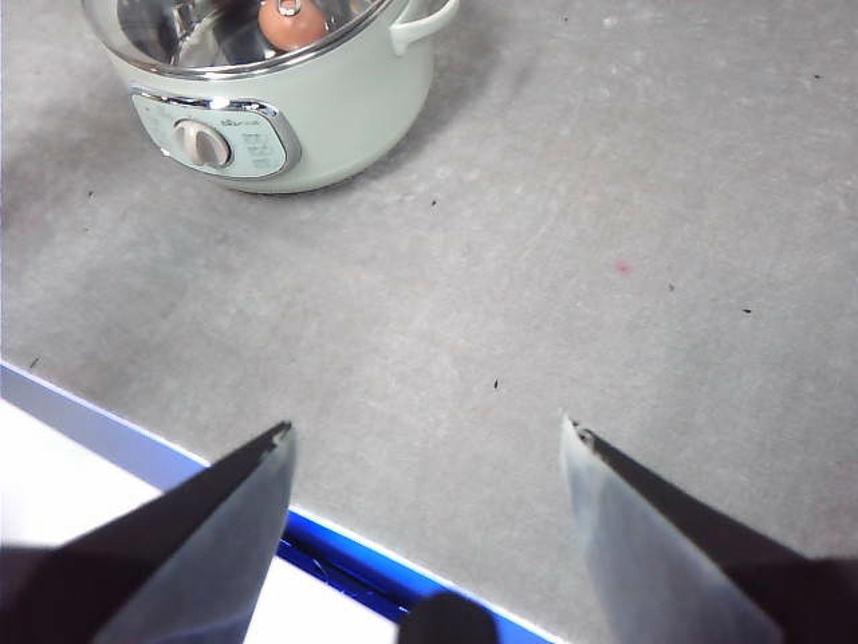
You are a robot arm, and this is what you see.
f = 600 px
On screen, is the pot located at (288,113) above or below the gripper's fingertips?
Above

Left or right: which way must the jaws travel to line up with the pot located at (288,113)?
Left

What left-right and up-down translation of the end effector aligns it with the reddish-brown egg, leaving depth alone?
Left by 11.4 cm / up by 11.8 cm

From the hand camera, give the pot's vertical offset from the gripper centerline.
Up by 5.5 cm

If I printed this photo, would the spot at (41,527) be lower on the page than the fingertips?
Yes

